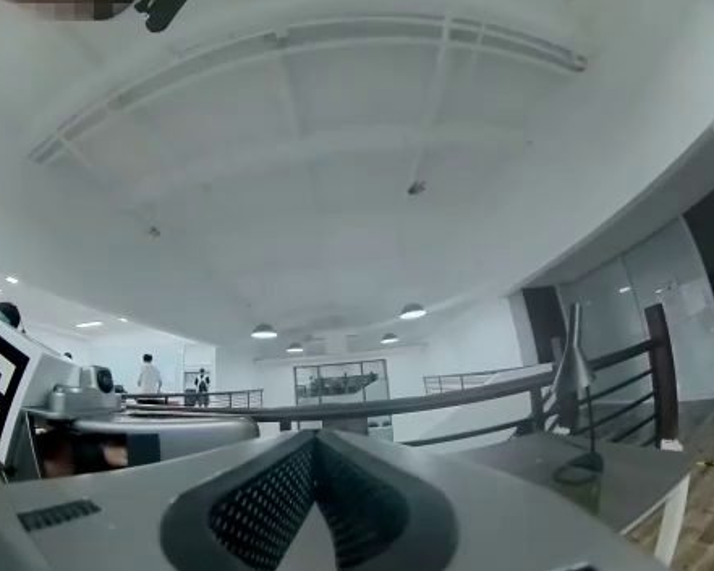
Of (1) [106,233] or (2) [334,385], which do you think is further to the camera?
(2) [334,385]

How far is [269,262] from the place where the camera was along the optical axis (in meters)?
4.820

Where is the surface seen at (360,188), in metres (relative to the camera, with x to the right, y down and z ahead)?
(0.068, -1.425, 3.545)

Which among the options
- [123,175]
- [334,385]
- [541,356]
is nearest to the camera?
[123,175]

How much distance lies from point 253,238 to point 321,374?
5956 mm

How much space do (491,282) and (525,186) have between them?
1.756 meters

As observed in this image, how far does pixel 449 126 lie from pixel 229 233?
3.598 metres

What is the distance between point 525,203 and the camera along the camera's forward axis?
10.454ft

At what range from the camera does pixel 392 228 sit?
4559 mm

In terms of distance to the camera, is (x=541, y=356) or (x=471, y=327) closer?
(x=541, y=356)

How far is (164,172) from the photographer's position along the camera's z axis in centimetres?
241.1

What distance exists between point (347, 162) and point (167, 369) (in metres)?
7.044

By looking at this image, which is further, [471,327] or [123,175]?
[471,327]

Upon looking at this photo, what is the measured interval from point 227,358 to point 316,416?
6.624 metres

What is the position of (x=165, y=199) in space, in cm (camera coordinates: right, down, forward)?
(-263.1, -129.8, 278.1)

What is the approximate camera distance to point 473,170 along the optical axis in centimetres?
344.1

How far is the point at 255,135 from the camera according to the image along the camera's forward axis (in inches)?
95.37

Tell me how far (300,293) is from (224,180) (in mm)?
3507

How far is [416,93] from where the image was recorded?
229.9cm

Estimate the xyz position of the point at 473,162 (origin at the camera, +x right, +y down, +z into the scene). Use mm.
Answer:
(1693, -1769, 3303)

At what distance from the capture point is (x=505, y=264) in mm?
3817

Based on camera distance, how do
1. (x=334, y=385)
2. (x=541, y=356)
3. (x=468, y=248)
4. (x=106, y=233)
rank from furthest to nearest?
(x=334, y=385) > (x=468, y=248) > (x=541, y=356) > (x=106, y=233)

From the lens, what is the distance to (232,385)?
6413mm
